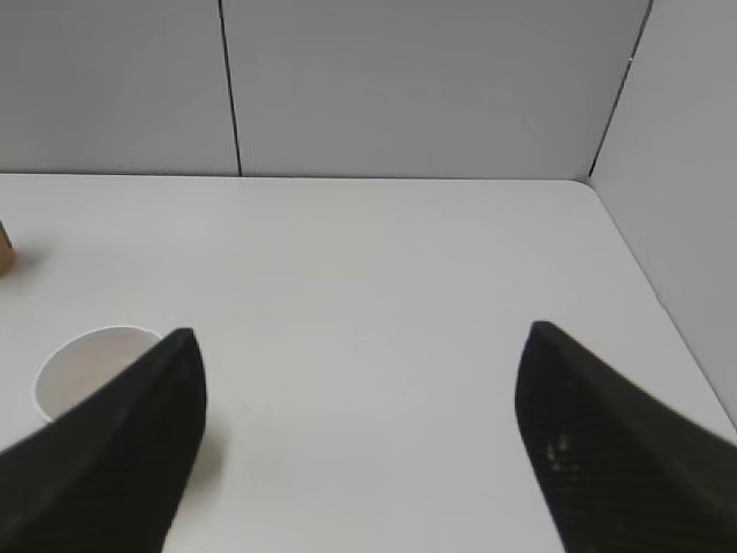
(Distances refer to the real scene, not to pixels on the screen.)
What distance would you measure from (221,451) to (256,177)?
1.023 ft

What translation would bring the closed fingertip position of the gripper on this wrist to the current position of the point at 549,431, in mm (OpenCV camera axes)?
(34, 7, -16)

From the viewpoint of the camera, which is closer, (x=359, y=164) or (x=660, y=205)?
(x=660, y=205)

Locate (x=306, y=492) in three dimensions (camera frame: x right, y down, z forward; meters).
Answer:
(-0.039, 0.143, 0.344)

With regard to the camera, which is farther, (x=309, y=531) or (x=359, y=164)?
(x=359, y=164)

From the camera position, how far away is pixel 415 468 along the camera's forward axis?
35.7 centimetres

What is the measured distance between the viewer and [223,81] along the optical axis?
528mm

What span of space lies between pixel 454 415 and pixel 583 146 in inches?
13.21

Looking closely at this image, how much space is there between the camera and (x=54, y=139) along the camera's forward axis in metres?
0.564

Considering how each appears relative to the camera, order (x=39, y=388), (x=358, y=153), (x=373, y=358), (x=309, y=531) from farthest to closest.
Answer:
(x=358, y=153) > (x=373, y=358) > (x=309, y=531) > (x=39, y=388)

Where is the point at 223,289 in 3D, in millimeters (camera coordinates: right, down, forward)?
(-122, 28, 468)

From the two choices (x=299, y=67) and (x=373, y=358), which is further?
(x=299, y=67)

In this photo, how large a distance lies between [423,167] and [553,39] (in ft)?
0.558

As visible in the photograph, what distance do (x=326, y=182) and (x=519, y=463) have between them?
336 mm

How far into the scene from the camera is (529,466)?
0.359 metres

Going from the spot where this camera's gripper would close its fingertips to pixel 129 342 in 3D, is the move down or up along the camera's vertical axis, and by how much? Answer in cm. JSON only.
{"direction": "down", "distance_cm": 2.6}

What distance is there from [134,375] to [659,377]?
1.338 ft

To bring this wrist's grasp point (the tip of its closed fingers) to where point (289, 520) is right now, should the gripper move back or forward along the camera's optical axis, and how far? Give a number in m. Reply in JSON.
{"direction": "forward", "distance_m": 0.210}

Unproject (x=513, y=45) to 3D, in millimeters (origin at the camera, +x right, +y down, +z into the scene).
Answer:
(128, -189, 512)

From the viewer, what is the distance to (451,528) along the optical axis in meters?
0.330

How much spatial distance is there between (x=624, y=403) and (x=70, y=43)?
21.83 inches

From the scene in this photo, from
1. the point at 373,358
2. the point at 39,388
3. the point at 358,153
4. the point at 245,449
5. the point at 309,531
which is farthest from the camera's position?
the point at 358,153

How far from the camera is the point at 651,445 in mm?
77

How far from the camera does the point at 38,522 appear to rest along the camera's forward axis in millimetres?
59

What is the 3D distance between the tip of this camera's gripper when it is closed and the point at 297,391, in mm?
289

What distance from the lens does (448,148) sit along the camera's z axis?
0.579m

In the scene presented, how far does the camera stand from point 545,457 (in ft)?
0.358
